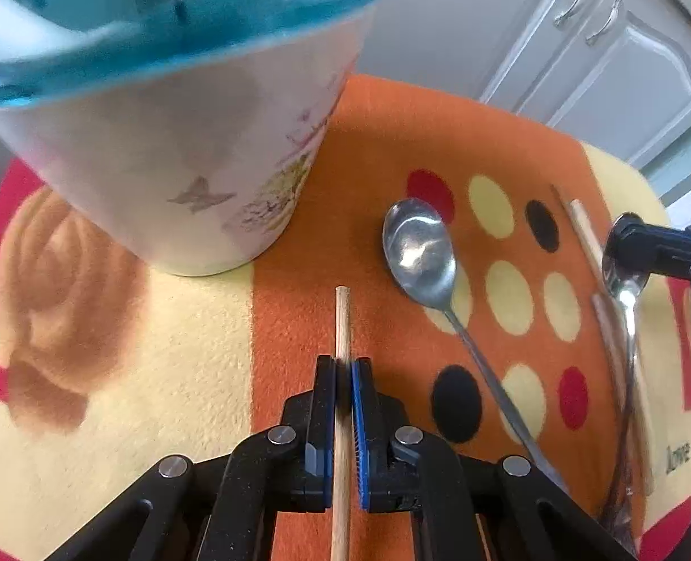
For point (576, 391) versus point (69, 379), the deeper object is point (576, 391).
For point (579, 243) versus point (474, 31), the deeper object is point (474, 31).
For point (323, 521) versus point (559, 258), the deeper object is point (559, 258).
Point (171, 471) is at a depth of 6.3 cm.
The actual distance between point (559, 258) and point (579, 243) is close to 3.0 cm.
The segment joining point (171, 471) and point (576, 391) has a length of 19.5 cm.
